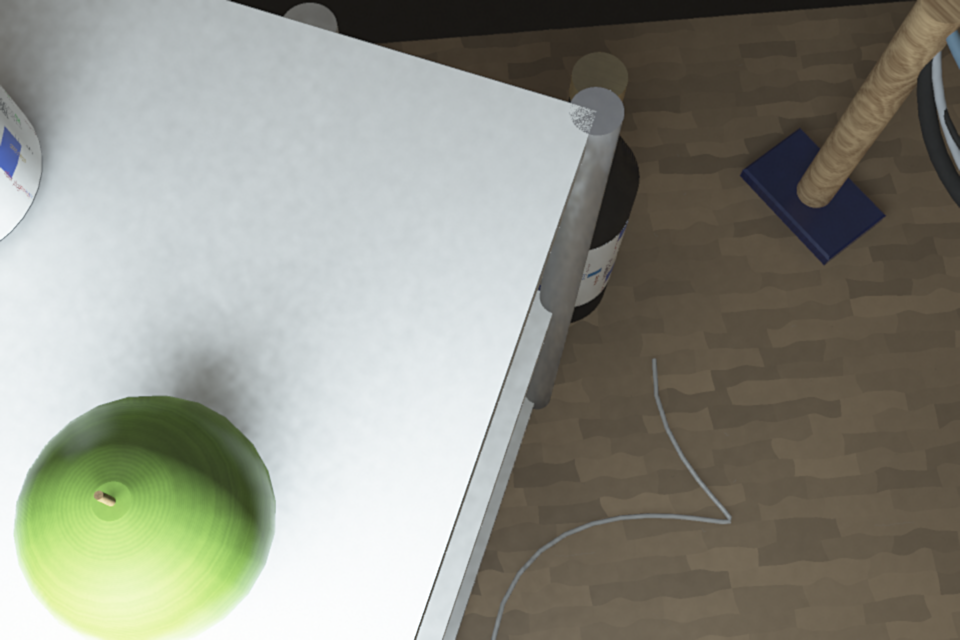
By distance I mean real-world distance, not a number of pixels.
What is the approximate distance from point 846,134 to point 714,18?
0.751 ft

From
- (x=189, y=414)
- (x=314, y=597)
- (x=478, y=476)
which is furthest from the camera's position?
(x=478, y=476)

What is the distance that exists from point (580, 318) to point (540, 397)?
87 mm

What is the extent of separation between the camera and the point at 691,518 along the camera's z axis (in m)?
0.78

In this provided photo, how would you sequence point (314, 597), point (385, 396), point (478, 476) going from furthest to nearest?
point (478, 476)
point (385, 396)
point (314, 597)

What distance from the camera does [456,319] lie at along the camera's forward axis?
0.37 m

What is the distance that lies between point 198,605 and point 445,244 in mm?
156

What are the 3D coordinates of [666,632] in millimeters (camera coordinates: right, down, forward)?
(134, 225, 752)

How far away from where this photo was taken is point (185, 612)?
29.1 centimetres

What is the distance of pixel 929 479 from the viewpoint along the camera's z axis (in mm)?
788

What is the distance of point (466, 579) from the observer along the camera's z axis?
0.75 meters

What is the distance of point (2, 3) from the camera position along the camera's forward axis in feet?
1.37

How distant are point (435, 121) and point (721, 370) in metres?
0.48

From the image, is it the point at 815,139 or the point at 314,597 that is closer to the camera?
the point at 314,597

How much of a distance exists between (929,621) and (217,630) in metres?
0.60

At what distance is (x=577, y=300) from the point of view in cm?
77.8

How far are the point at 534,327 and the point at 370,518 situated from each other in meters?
0.26

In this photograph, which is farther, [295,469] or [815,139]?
[815,139]

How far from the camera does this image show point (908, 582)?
0.76 m

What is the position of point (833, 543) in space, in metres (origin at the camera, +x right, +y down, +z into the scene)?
(0.262, 0.166, 0.773)

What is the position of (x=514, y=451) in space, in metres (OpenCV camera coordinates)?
(0.026, 0.098, 0.778)

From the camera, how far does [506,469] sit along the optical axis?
774mm
